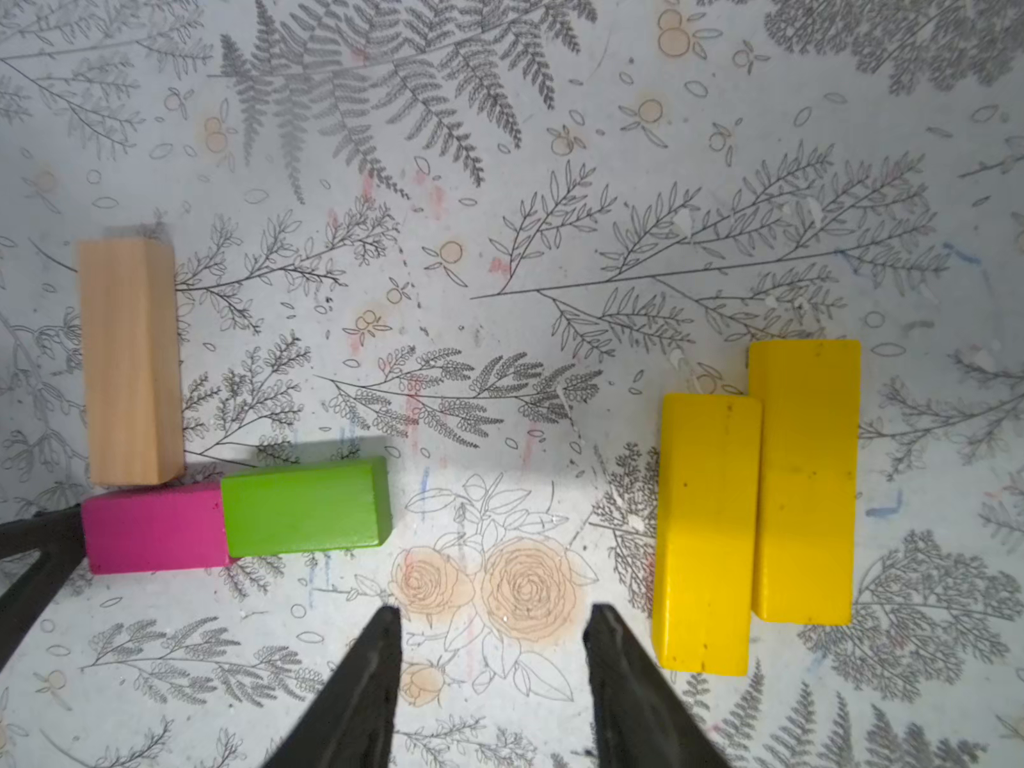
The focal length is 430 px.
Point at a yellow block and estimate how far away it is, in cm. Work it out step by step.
Pixel: (712, 425)
Endpoints: (699, 672), (712, 395)
Span in pixels = √((712 - 699)² + (672 - 395)²) = 277 px
Actual span ≈ 9.1 cm
Depth = focal length · actual span / span in pixels = 430 · 9.1 / 277 = 14.1 cm
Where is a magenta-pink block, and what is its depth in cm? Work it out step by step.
Pixel: (157, 529)
Endpoints: (150, 489), (158, 569)
Span in pixels = √((158 - 150)² + (569 - 489)²) = 80 px
Actual span ≈ 2.9 cm
Depth = focal length · actual span / span in pixels = 430 · 2.9 / 80 = 15.6 cm
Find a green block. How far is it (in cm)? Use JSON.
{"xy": [315, 507], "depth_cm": 16.2}
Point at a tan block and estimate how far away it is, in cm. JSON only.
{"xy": [127, 267], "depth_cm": 16.7}
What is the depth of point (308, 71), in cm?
17.4
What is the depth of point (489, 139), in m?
0.168
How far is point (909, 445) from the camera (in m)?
0.156
